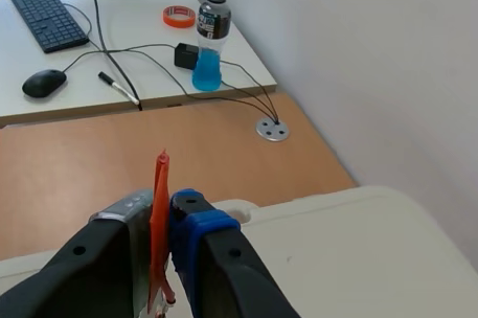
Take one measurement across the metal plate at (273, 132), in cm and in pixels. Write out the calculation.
True span ≈ 7.3 cm
Opposite edges: (256, 126), (288, 133)
Apparent span = √((288 − 256)² + (133 − 126)²) = 33 px
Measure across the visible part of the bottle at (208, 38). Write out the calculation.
True span ≈ 5.6 cm
Opposite edges: (199, 37), (225, 40)
Apparent span = √((225 − 199)² + (40 − 37)²) = 26 px
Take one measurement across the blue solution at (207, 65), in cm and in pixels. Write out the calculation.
True span ≈ 9.2 cm
Opposite edges: (207, 48), (207, 90)
Apparent span = 90 − 48 = 42 px
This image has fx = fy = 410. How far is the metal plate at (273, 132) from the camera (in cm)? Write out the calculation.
Distance from the camera = focal length × true span ÷ apparent span = 410 × 7.3 ÷ 33 = 90.7 cm
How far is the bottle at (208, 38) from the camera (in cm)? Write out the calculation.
Distance from the camera = focal length × true span ÷ apparent span = 410 × 5.6 ÷ 26 = 88.3 cm
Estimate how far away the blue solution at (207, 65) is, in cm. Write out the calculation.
Distance from the camera = focal length × true span ÷ apparent span = 410 × 9.2 ÷ 42 = 89.8 cm
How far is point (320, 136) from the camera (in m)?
0.899
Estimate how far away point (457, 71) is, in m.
0.571
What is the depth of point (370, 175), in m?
0.780
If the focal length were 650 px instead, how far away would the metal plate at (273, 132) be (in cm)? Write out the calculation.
Distance from the camera = focal length × true span ÷ apparent span = 650 × 7.3 ÷ 33 = 143.8 cm
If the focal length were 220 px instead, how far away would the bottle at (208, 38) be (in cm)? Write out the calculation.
Distance from the camera = focal length × true span ÷ apparent span = 220 × 5.6 ÷ 26 = 47.4 cm
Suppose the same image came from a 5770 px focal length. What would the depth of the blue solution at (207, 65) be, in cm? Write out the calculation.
Distance from the camera = focal length × true span ÷ apparent span = 5770 × 9.2 ÷ 42 = 1263.9 cm
